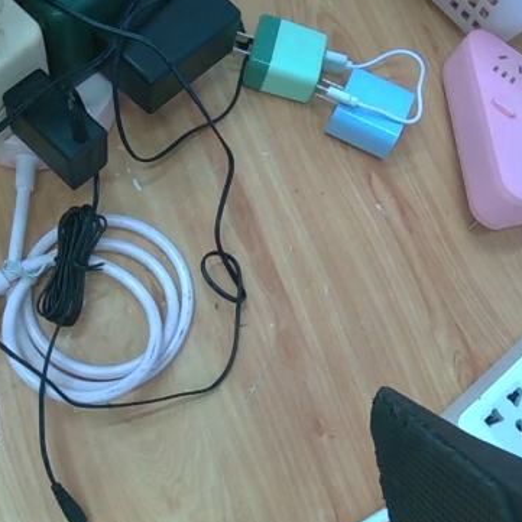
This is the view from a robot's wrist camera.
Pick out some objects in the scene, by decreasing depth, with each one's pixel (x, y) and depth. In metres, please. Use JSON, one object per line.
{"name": "green charger", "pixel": [285, 58], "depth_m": 0.378}
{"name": "blue charger", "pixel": [369, 130], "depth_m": 0.375}
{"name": "black power adapter", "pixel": [52, 122], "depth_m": 0.303}

